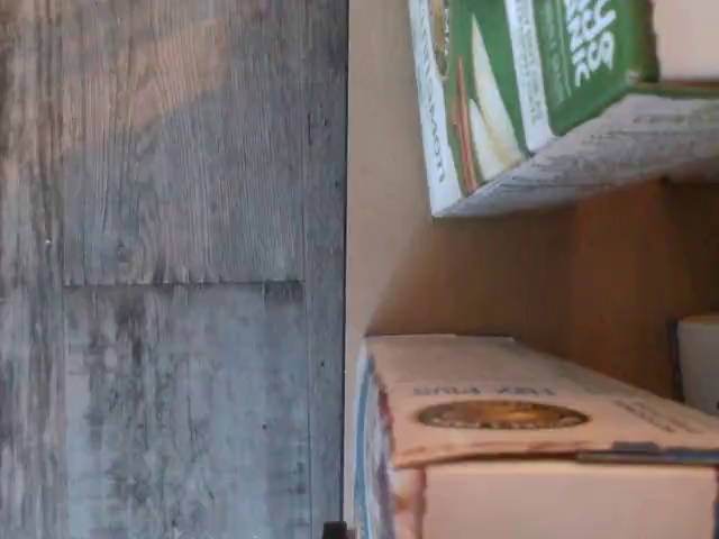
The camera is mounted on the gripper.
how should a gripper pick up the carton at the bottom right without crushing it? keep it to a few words grip its sides gently
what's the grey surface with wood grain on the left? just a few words wood-look plank flooring
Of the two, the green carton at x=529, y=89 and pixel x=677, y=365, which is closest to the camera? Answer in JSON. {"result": "green carton at x=529, y=89"}
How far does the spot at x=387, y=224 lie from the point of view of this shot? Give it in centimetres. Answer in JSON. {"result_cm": 30.0}
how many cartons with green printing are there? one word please one
